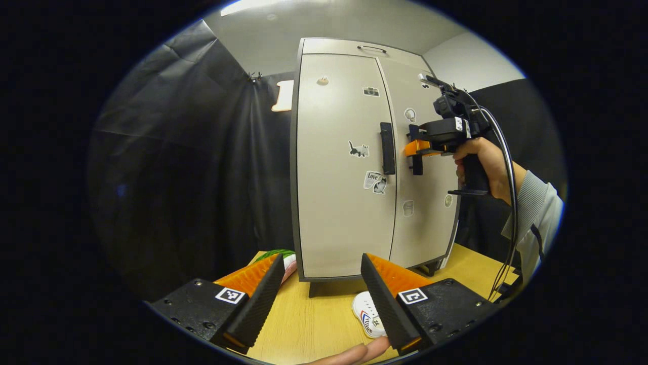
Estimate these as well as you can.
- How much distance separates the camera from the cabinet at x=349, y=162? In cm, please. Roughly is fine. Return JSON.
- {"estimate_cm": 36}
- What is the Euclidean distance between pixel x=320, y=242 and the handle at x=416, y=157? In cm, please. Roughly is fine. Return JSON.
- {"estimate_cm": 33}
- i need the depth for the handle at x=416, y=157
In cm, please. Roughly is fine. Return JSON.
- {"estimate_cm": 33}
- How far off is pixel x=294, y=266 from whoever took this picture? In cm, please. Roughly is fine. Return JSON.
- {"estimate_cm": 58}
